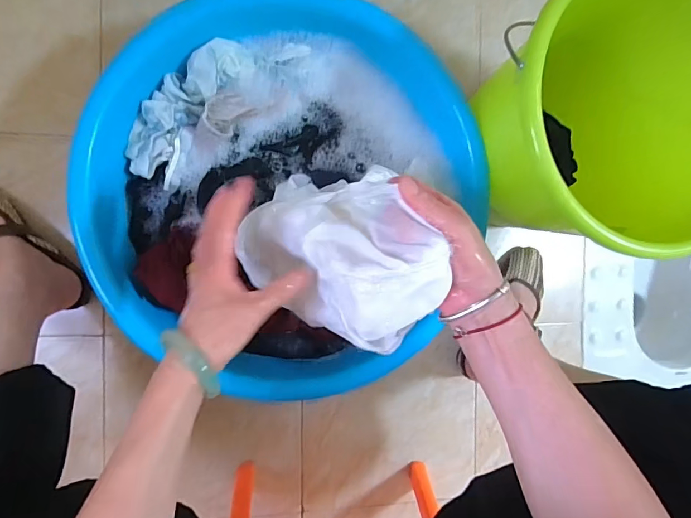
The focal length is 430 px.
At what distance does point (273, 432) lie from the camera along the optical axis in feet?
2.29

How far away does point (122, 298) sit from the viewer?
50.3 centimetres

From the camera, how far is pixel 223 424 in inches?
27.12

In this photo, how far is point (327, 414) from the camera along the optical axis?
70.5 cm

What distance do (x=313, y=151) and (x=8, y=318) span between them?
0.42 metres

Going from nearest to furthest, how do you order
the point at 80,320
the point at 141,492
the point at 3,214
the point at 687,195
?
the point at 141,492, the point at 687,195, the point at 3,214, the point at 80,320

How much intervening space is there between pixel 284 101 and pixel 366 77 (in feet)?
0.38

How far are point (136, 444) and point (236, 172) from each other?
35.6 centimetres

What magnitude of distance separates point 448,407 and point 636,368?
357mm

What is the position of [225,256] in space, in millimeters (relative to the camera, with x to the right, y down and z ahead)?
(-104, -2, 367)

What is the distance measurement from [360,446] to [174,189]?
1.650ft

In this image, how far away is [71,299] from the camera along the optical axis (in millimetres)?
600

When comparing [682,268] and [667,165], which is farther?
[682,268]

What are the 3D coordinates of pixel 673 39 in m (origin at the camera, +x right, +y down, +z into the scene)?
(0.404, -0.270, 0.525)

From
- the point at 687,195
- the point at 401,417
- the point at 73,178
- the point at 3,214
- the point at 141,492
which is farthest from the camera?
the point at 401,417

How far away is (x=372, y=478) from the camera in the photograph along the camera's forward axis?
0.72 m

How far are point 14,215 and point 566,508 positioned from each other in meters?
0.72

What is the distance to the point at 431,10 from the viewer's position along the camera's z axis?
0.69 metres

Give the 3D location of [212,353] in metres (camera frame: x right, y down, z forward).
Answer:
(-0.103, 0.073, 0.330)

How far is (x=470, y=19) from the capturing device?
0.71 m

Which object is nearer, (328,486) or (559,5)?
(559,5)

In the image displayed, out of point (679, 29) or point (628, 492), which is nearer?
point (628, 492)

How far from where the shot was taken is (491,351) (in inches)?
13.37
